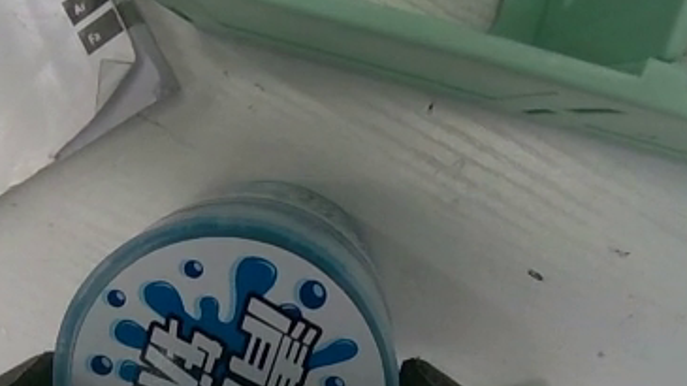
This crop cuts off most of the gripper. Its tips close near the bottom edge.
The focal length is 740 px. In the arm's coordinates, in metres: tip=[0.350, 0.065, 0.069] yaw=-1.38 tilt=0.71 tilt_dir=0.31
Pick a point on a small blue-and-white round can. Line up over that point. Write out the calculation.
Small blue-and-white round can: pixel (228, 368)
Where the gripper would land: (229, 375)
Error right in the picture ≈ 0.002 m
Error up in the picture ≈ 0.008 m
Picture right, in the arm's axes = (cos(yaw), sin(yaw)) = (cos(-1.38), sin(-1.38)) = (0.190, -0.982)
Picture up, in the arm's axes = (-sin(yaw), cos(yaw)) = (0.982, 0.190)
Move = error right × picture right + error up × picture up = 0.002 × (0.190, -0.982) + 0.008 × (0.982, 0.190) = (0.008, 0.000) m
New position = tip + move = (0.350, 0.065) + (0.008, 0.000) = (0.358, 0.065) m
Distance to move = √(0.008² + 0.000²) = 0.008 m
Already lined up (within 0.02 m)? 0.008 < 0.02, so yes
